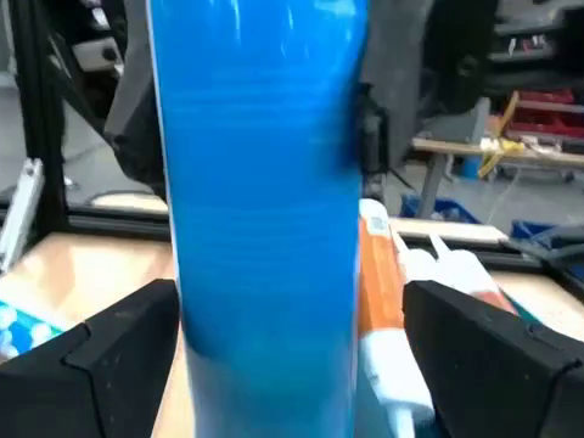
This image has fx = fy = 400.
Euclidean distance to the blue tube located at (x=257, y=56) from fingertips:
6.2 cm
